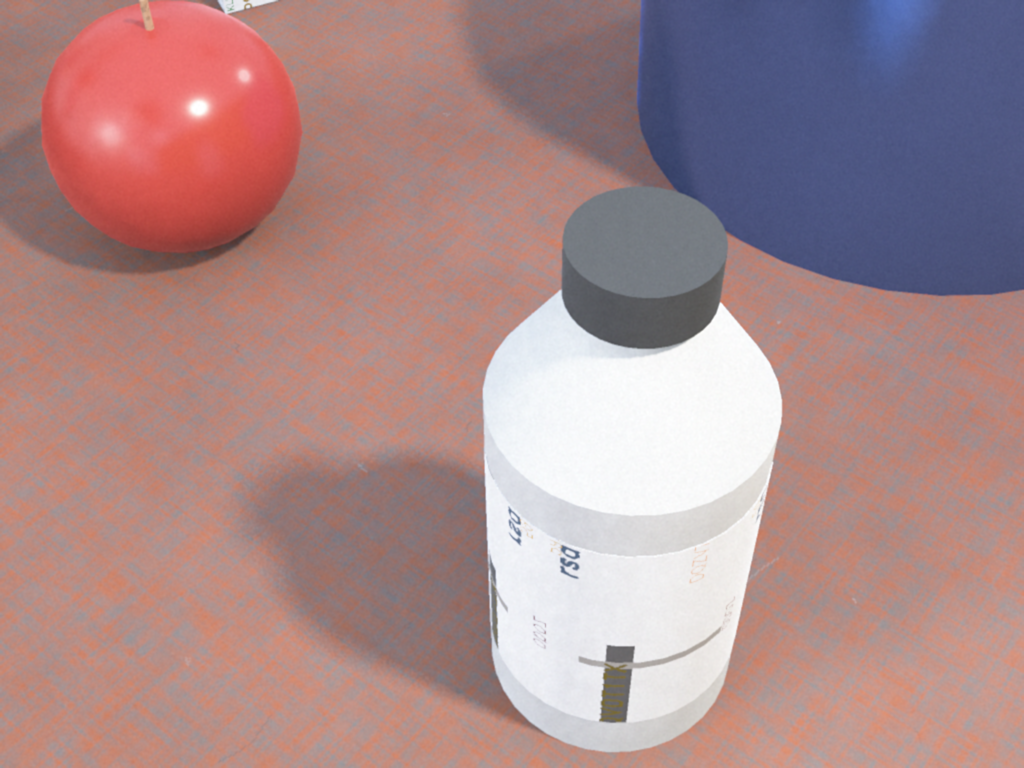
(1) Estimate the distance from the camera to the point at (145, 185). Answer in millimetres. Say it as you would aloud.
Solution: Four hundred three millimetres.
(2) Estimate the distance from the camera to the bottle seen at (625, 477). Answer in millimetres. Say it as you would aloud.
Solution: Two hundred fifty-six millimetres.
(3) Estimate the distance from the camera to the point at (476, 471). Answer in millimetres. Say it as you would aloud.
Solution: Three hundred eighty-nine millimetres.
(4) Estimate the distance from the camera to the point at (499, 568). Answer in millimetres. Say it as you would aloud.
Solution: Three hundred two millimetres.
(5) Estimate the distance from the camera to the point at (77, 731). Answer in millimetres. Say it as you would aloud.
Solution: Three hundred thirty-six millimetres.
(6) Estimate the distance from the camera to the point at (790, 41). Answer in millimetres. Say it as you would aloud.
Solution: Three hundred eighty-eight millimetres.
(7) Distance of the point at (500, 374) from the lens? Answer in millimetres. Say it as you would aloud.
Solution: Two hundred seventy-five millimetres.
(8) How far from the camera would you say the point at (81, 118) is? Answer in millimetres. Say it as you would aloud.
Solution: Four hundred millimetres.
